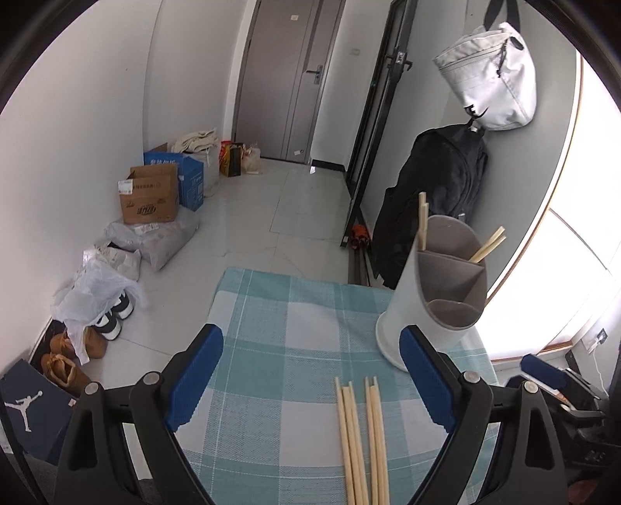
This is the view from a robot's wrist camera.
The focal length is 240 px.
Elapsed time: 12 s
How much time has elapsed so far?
12 seconds
Which of the two, the teal checked cloth located at <280, 350> or the black backpack located at <439, 194>, is further from the camera?
black backpack
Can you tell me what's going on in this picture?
A two-fingered gripper is held over a checked cloth with several wooden chopsticks and a divided holder on it, in a white-tiled room with boxes, shoes and bags around.
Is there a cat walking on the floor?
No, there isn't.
is pixel <129, 366> more distant from the lens than pixel <252, 426>
Yes
Tell me: pixel <399, 93> or pixel <313, 114>, which is nearer the camera?
pixel <399, 93>
In this photo, does pixel <266, 133> lie less than 45 inches from the point the shot was taken from?
No
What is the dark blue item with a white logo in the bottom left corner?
A shoebox
